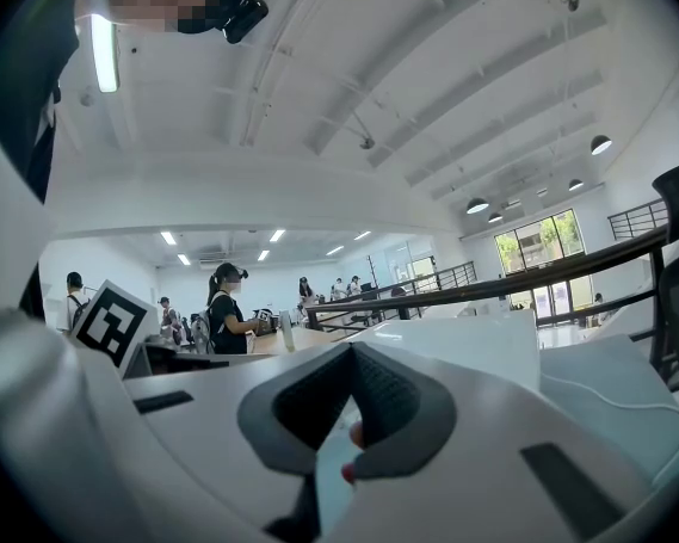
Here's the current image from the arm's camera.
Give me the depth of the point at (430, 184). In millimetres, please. Around 4480 mm.
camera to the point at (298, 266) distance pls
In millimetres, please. Around 5165 mm.
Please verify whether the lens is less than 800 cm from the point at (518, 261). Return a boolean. True
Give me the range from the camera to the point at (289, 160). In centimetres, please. Around 269.0 cm.
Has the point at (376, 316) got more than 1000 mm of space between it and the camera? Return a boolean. True
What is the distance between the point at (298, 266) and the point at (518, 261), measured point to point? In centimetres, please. Around 653.2 cm.
